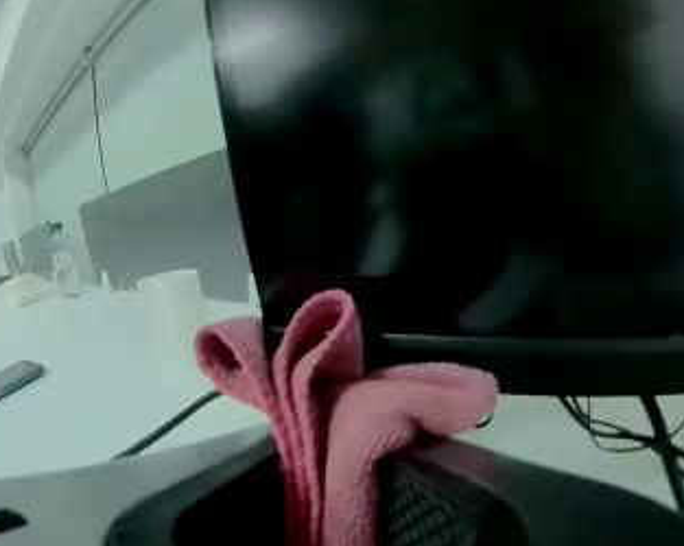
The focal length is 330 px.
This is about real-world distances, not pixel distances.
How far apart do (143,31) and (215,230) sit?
1032mm

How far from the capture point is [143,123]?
1.035 meters

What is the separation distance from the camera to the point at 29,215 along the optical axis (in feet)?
7.168

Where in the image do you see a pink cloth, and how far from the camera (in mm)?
[331, 411], 87 mm

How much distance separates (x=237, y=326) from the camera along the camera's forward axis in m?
0.105

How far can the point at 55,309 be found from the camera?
0.692m

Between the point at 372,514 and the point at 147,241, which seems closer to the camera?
the point at 372,514

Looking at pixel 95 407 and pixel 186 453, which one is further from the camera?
pixel 95 407

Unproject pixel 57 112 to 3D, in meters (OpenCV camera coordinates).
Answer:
(-1.713, -0.974, 1.482)

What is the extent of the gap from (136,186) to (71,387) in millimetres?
452

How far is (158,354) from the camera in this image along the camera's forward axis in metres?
0.400

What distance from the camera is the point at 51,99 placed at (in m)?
1.445

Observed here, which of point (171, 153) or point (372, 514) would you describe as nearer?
point (372, 514)

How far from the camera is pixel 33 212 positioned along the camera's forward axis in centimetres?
220.6

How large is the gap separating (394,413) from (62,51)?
1.935 m

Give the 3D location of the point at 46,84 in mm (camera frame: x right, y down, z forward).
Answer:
(-1614, -1042, 1272)

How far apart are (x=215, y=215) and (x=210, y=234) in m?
0.038

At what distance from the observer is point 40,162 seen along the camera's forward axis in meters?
1.834
